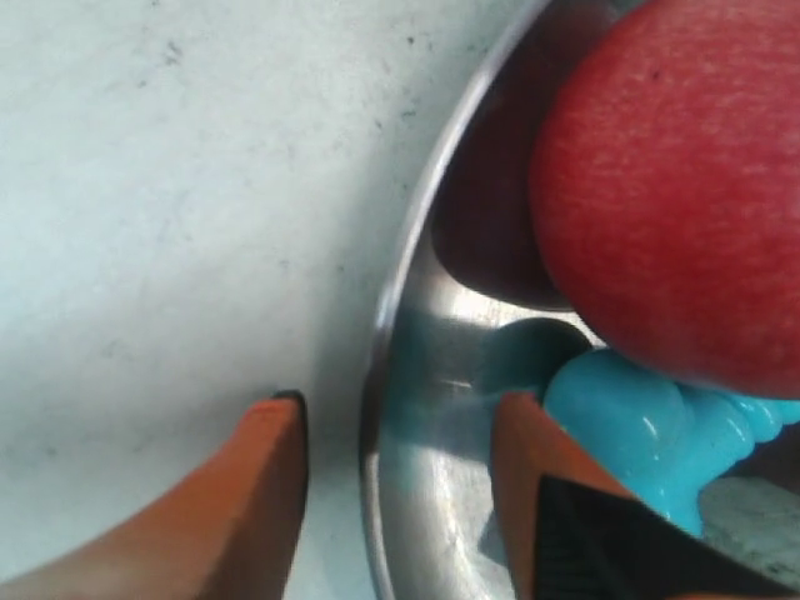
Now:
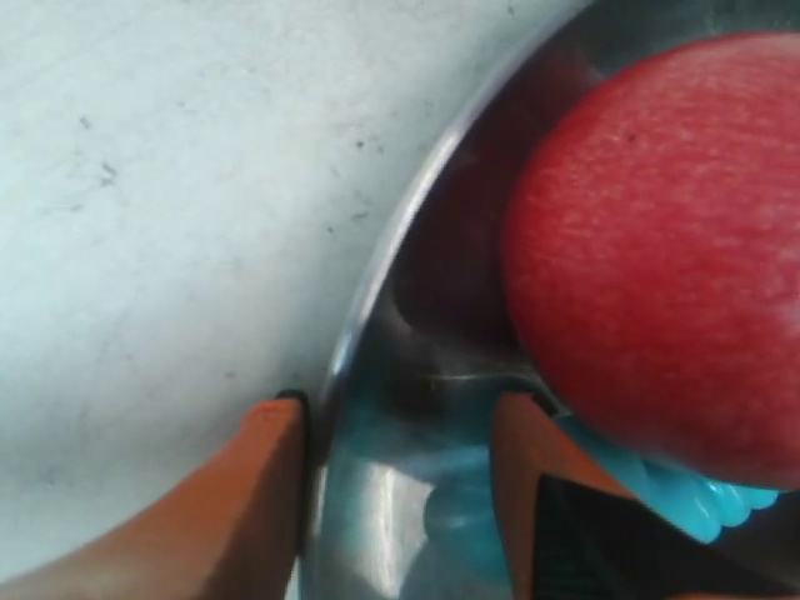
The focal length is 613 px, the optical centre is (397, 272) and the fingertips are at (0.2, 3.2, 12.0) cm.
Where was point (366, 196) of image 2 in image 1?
[415, 94]
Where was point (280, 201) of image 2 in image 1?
[333, 92]
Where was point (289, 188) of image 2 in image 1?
[342, 78]
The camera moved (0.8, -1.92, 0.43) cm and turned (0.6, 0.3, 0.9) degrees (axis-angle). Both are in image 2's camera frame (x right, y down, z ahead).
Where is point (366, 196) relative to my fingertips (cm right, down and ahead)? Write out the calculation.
Same point in image 1: (415, 94)
Lens distortion: small
Without the rotation = (415, 94) rotated by (-0.6, -0.3, -0.9) degrees = (409, 101)
Parallax in y = 101 − 196 = -95 px
Pixels from centre = 101 − 272 = -171 px
Depth = (focal length × move down − pixels from centre × move ahead) ÷ parallax = (613 × (-1.92) − (-171) × 0.43) ÷ (-95) = (-1176.96 − (-73.53)) ÷ (-95) = -1103.43 ÷ (-95) = 11.6 cm
Right of the camera = (x − centre x) × depth ÷ focal length = (366 − 397) × 11.6 ÷ 613 = -0.6 cm
Down from the camera = (y − centre y) × depth ÷ focal length = (196 − 272) × 11.6 ÷ 613 = -1.4 cm
From the fingertips = (right, down, depth) − fingertips = (-0.6, -1.4, 11.6) − (0.2, 3.2, 12.0) = (-0.8, -4.6, -0.4) cm
Between the fingers? no
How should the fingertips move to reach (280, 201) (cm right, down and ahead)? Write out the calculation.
Same point in image 1: (333, 92)
Lens distortion: small
Without the rotation = (333, 92) rotated by (-0.6, -0.3, -0.9) degrees = (327, 100)
Parallax in y = 100 − 201 = -101 px
Pixels from centre = 100 − 272 = -172 px
Depth = (focal length × move down − pixels from centre × move ahead) ÷ parallax = (613 × (-1.92) − (-172) × 0.43) ÷ (-101) = (-1176.96 − (-73.96)) ÷ (-101) = -1103 ÷ (-101) = 10.9 cm
Right of the camera = (x − centre x) × depth ÷ focal length = (280 − 397) × 10.9 ÷ 613 = -2.1 cm
Down from the camera = (y − centre y) × depth ÷ focal length = (201 − 272) × 10.9 ÷ 613 = -1.3 cm
From the fingertips = (right, down, depth) − fingertips = (-2.1, -1.3, 10.9) − (0.2, 3.2, 12.0) = (-2.3, -4.5, -1.1) cm
Between the fingers? no
